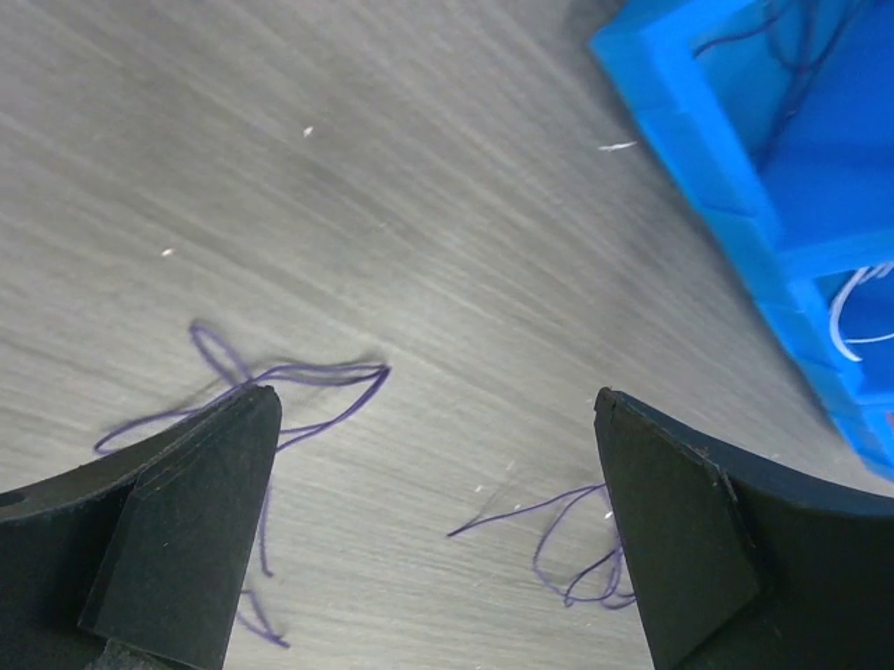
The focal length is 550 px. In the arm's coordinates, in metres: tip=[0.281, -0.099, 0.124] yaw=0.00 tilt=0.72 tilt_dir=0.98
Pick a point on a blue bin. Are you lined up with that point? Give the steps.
Blue bin: pixel (761, 101)
Where the gripper would land if it went straight down: (329, 312)
Offset right in the picture ≈ 0.256 m
Offset up in the picture ≈ 0.100 m
Picture right, in the arm's axes = (cos(yaw), sin(yaw)) = (cos(0.00), sin(0.00)) = (1.000, 0.000)
Picture up, in the arm's axes = (-sin(yaw), cos(yaw)) = (0.000, 1.000)
Move = offset right * picture right + offset up * picture up = 0.256 * (1.000, 0.000) + 0.100 * (0.000, 1.000) = (0.256, 0.100) m
New position = tip + move = (0.281, -0.099) + (0.256, 0.100) = (0.537, 0.001) m
Distance to move = sqrt(0.256^2 + 0.100^2) = 0.275 m
Lined up (within 0.02 m)? 0.275 >= 0.02, so no
